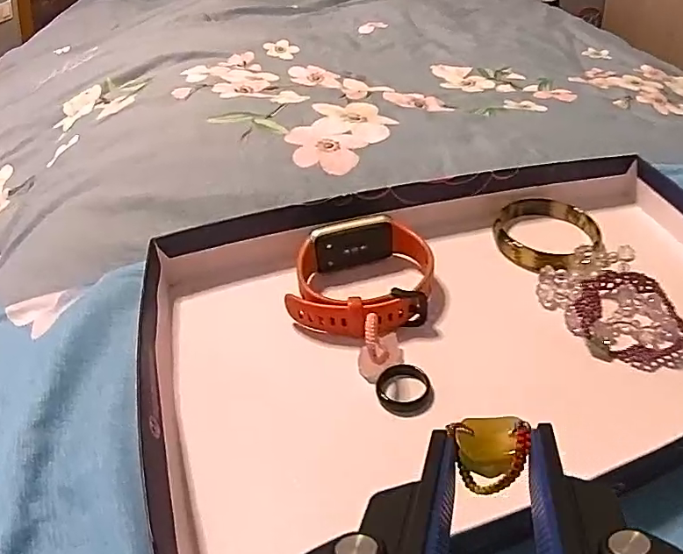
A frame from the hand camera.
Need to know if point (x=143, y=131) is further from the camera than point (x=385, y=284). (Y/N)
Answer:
Y.
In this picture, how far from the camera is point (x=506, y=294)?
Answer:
0.255 m.
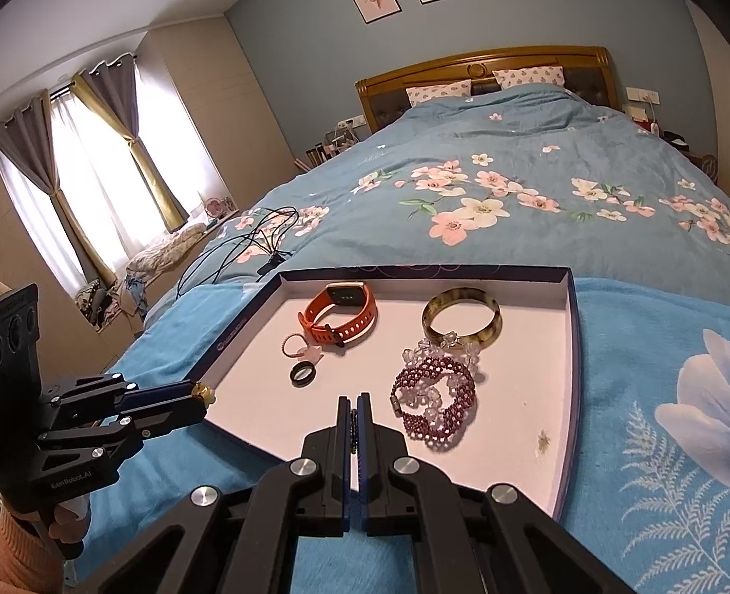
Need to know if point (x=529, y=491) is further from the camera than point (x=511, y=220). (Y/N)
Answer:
N.
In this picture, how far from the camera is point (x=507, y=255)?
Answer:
0.399 m.
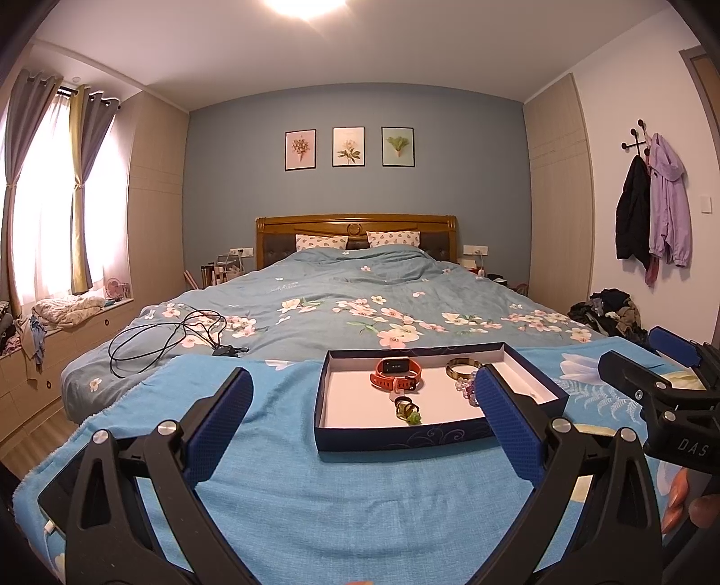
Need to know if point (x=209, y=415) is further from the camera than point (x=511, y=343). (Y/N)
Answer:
N.
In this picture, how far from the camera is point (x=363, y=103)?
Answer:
2.182 m.
